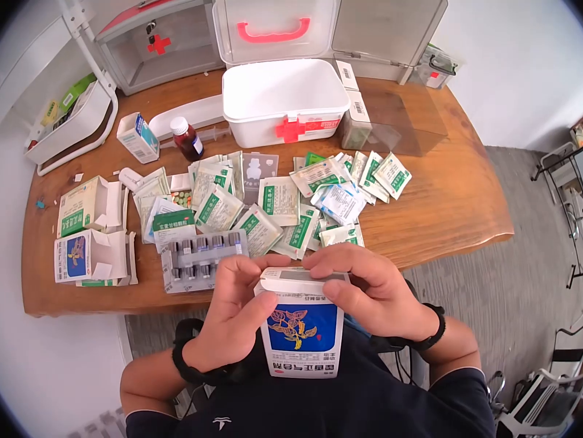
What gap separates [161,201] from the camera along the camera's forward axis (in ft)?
1.163

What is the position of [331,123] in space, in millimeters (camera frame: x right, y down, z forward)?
(69, -168, 365)

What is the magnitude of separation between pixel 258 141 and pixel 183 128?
135 millimetres

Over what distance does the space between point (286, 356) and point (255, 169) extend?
30.1 cm

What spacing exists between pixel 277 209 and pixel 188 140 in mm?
201

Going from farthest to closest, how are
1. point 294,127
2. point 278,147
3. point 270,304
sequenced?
point 278,147
point 294,127
point 270,304

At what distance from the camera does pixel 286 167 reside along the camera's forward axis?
0.403 meters

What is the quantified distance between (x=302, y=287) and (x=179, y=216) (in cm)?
26.8

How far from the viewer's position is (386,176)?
0.399 m

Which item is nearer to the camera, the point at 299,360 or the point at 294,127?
the point at 299,360

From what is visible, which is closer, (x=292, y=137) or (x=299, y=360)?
(x=299, y=360)

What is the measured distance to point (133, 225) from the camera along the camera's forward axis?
1.172 ft

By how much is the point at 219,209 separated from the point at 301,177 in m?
0.144

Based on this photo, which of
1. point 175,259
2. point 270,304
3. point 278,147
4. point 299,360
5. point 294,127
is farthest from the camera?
point 278,147

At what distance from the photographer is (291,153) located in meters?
0.420

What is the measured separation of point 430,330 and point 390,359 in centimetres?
98.9

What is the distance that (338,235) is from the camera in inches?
14.09

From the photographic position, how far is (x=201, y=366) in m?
0.192

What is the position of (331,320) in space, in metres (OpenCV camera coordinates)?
(0.040, 0.102, 0.206)

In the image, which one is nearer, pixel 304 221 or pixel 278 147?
pixel 304 221

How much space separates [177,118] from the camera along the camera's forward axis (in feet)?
1.019

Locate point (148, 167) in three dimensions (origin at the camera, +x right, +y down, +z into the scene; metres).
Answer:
(-0.305, -0.109, 0.399)

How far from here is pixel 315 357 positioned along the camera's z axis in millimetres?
222
